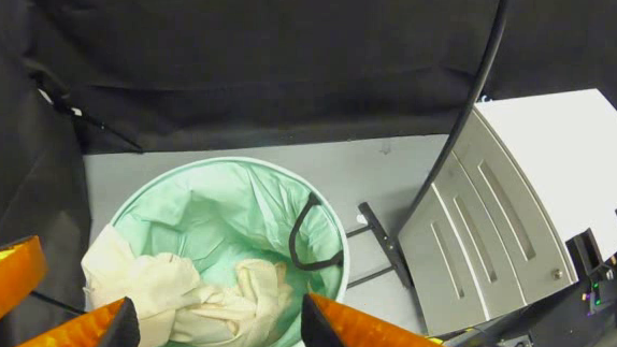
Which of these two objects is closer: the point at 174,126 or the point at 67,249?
the point at 67,249

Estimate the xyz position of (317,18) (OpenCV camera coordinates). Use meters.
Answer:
(0.044, -0.440, 0.800)

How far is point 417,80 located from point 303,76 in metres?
0.370

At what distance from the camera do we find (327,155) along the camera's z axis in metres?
1.062

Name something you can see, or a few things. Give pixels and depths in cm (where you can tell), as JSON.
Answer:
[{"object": "cream-coloured garment", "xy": [188, 298]}, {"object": "round hamper", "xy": [210, 206]}, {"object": "black cloth wall", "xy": [220, 2], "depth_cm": 71.5}, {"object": "white slotted cabinet", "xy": [521, 206]}]

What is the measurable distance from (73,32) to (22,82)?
221 millimetres

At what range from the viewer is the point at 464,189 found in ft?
2.214

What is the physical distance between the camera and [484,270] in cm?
63.6

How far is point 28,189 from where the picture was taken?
2.417ft

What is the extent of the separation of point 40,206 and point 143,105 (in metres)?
0.475

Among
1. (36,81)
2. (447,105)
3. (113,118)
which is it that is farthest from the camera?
(447,105)

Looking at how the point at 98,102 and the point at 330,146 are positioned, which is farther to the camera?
the point at 330,146

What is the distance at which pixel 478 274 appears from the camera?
2.143 feet

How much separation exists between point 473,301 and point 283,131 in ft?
2.494

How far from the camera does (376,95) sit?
3.339ft

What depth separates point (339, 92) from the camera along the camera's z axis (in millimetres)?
983

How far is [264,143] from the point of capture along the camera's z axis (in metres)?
1.040

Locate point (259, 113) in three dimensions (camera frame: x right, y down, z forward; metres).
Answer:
(-0.141, -0.201, 0.992)
